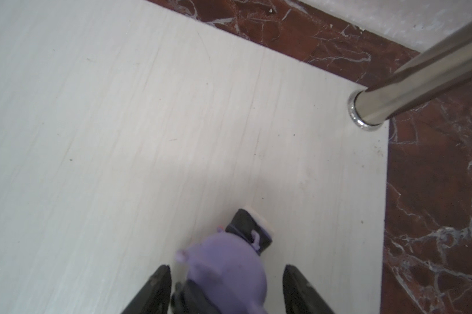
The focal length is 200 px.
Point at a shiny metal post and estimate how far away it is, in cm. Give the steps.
Location: (449, 71)
Edges: (425, 51), (449, 89)
Apparent span = √((449 − 425)² + (89 − 51)²) = 45 px
Real span ≈ 2.2 cm
Distance = focal length × real span ÷ apparent span = 200 × 2.2 ÷ 45 = 9.8 cm
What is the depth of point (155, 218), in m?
0.107
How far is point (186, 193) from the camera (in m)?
0.112
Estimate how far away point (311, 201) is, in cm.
12.4
